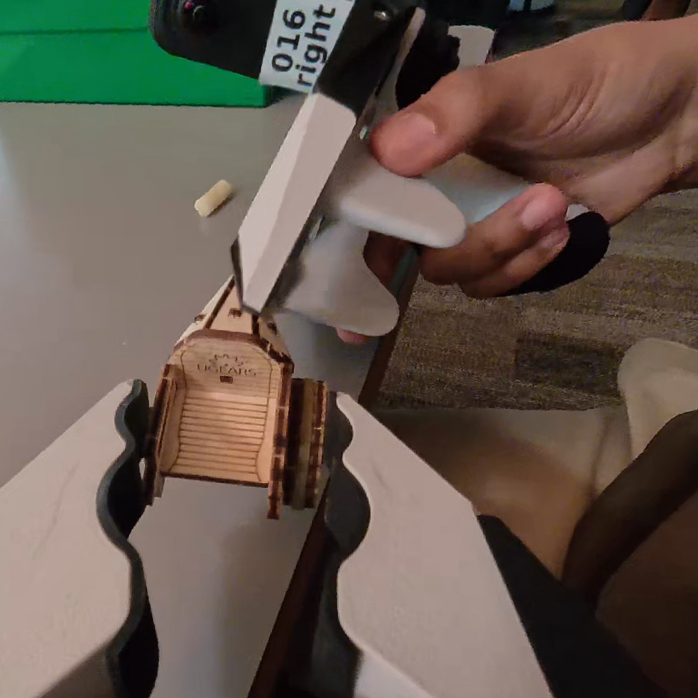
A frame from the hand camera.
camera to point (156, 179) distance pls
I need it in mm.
367 millimetres
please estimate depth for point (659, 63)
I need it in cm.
23.4 centimetres
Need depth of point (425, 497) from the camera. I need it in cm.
9.7 centimetres
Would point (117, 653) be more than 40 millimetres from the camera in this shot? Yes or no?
Yes
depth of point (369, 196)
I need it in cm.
17.6 centimetres
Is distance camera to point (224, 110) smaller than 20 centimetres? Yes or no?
No
